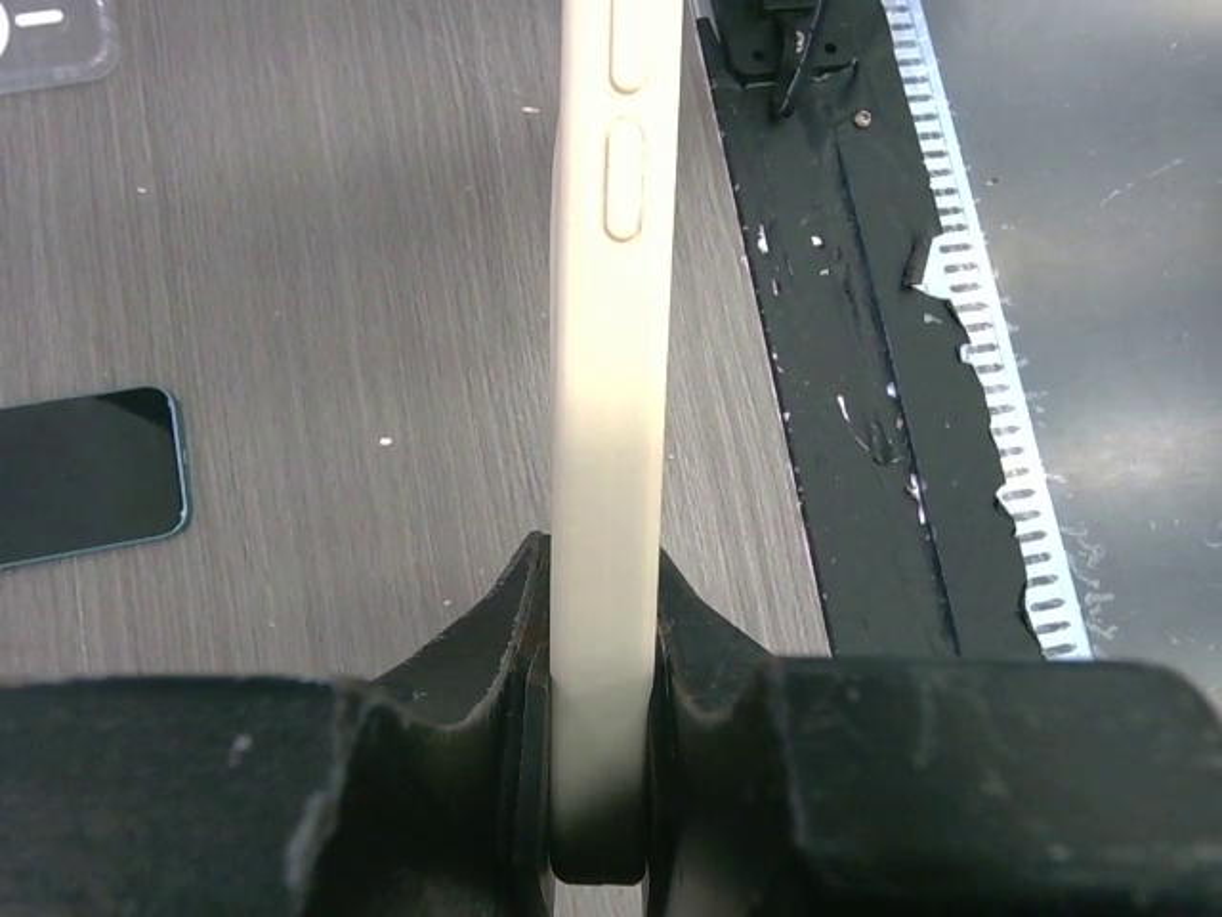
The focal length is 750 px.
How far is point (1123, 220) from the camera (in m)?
0.40
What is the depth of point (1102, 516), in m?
0.37
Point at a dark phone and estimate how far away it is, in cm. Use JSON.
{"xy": [90, 467], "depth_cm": 33.2}
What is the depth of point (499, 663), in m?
0.08
